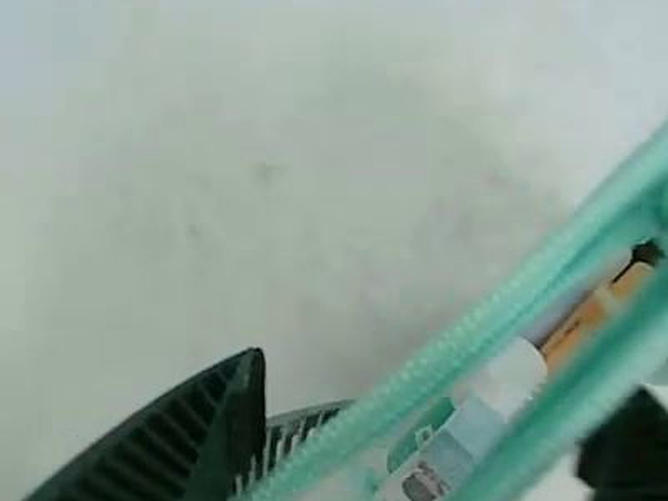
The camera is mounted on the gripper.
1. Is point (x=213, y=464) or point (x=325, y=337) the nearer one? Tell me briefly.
Closer: point (x=213, y=464)
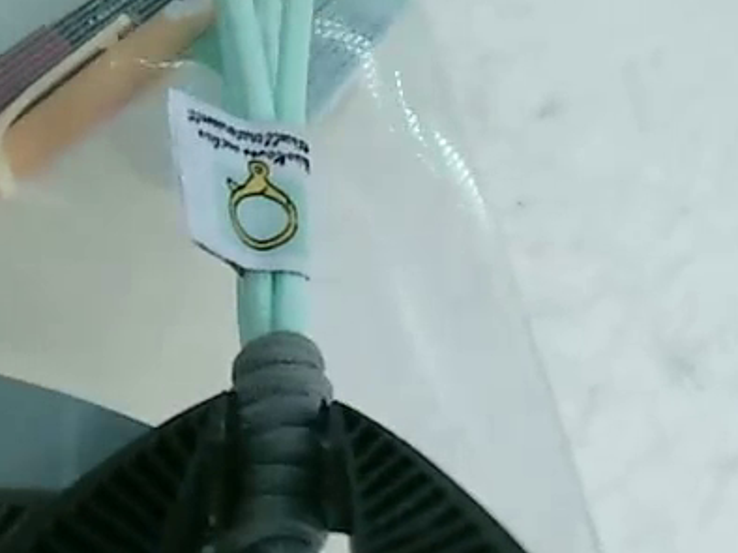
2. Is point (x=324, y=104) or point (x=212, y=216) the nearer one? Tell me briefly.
Closer: point (x=212, y=216)
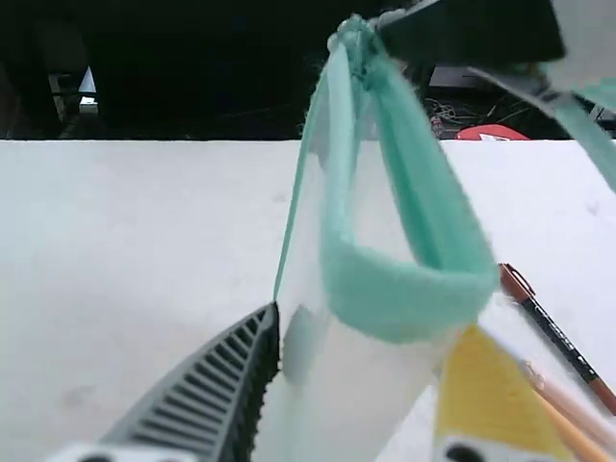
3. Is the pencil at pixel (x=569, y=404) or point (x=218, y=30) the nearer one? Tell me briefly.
Closer: the pencil at pixel (x=569, y=404)
